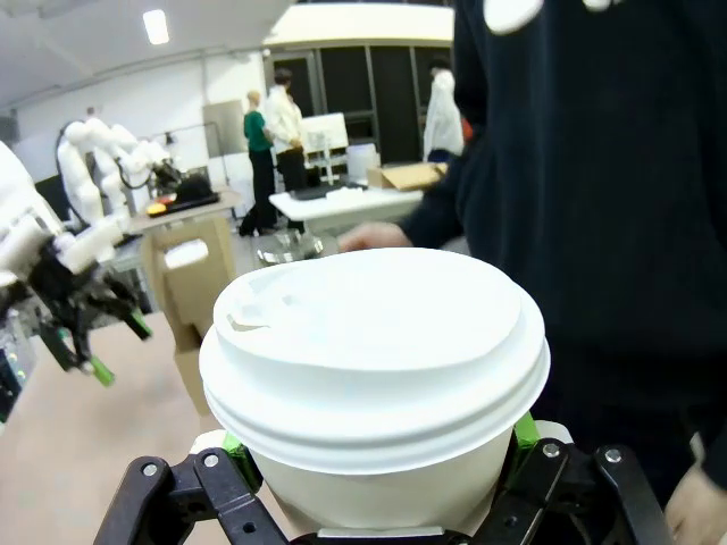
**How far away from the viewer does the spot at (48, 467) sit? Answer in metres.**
0.39 m.

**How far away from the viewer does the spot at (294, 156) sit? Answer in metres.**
4.15 m.

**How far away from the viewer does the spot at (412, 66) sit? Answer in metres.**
6.18 m.

